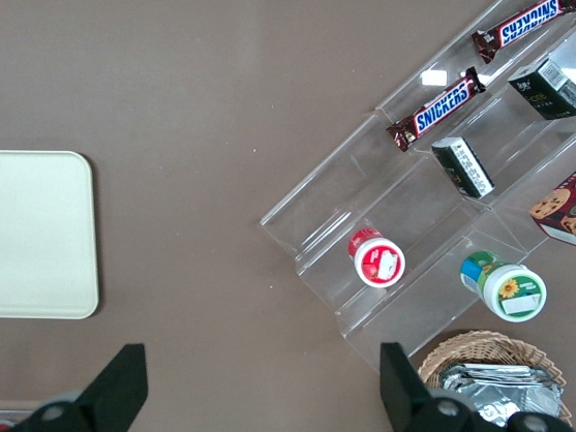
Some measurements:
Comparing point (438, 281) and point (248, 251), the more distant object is point (248, 251).
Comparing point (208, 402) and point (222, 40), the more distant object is point (208, 402).
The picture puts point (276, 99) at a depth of 58.3 cm.
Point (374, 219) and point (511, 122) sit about 23.5 cm from each other.
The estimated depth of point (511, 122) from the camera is 57.8 cm.
